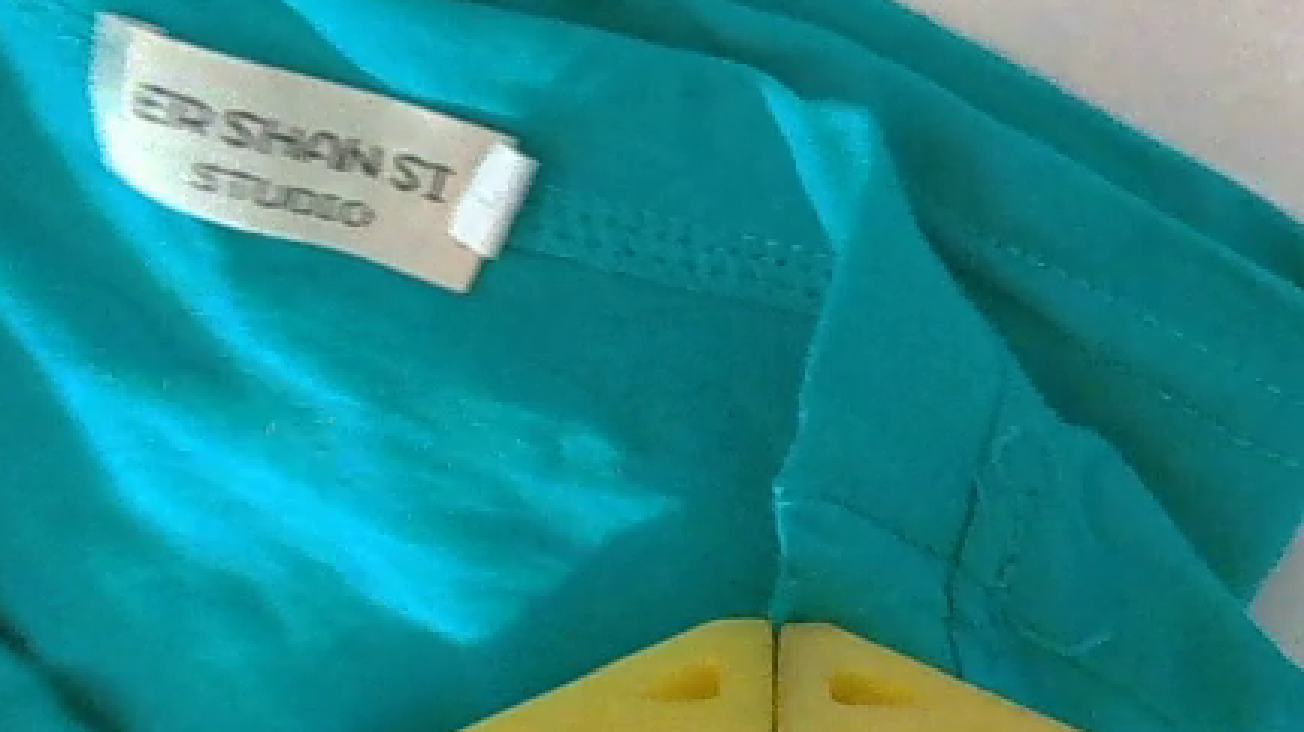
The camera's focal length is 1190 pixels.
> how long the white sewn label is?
4 centimetres or so.
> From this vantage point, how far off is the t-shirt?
Depth: 14 centimetres.
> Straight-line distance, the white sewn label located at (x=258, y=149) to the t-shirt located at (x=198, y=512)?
About 5 centimetres apart.
